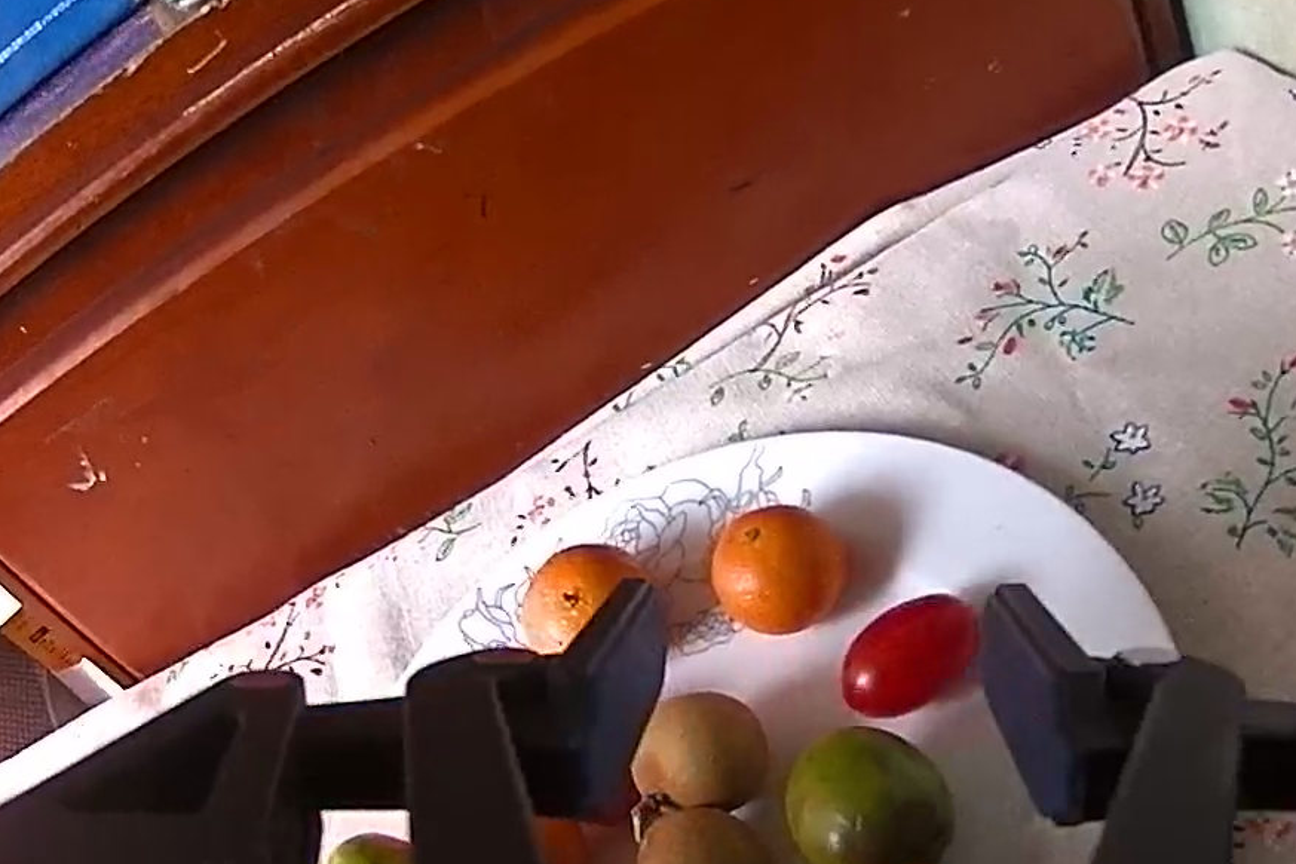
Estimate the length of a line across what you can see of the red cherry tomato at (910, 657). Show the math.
Real span ≈ 2.1 cm
Edges: (889, 607), (930, 703)
Span in the image = sqrt((930 - 889)^2 + (703 - 607)^2) = 104 px
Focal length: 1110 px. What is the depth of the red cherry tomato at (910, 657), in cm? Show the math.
Depth = focal length * real span / span in the image = 1110 * 2.1 / 104 = 22.4 cm
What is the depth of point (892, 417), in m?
0.280
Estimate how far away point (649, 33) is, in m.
0.287
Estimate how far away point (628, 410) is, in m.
0.331
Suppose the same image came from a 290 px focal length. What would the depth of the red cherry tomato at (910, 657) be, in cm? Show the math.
Depth = focal length * real span / span in the image = 290 * 2.1 / 104 = 5.9 cm
